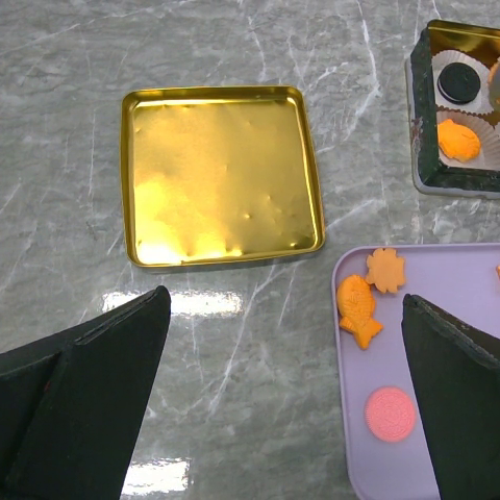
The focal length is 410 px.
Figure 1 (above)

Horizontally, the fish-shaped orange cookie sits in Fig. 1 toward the right.
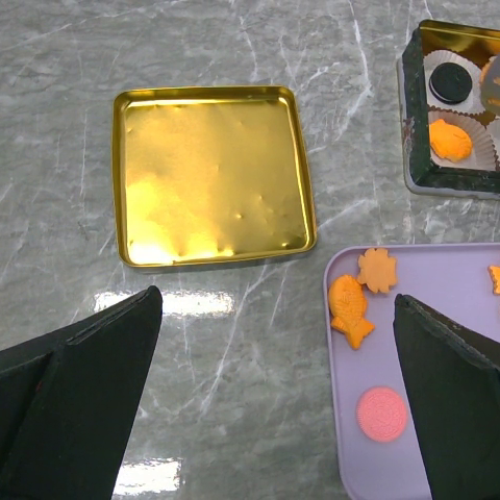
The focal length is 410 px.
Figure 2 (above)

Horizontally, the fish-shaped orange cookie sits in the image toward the right.
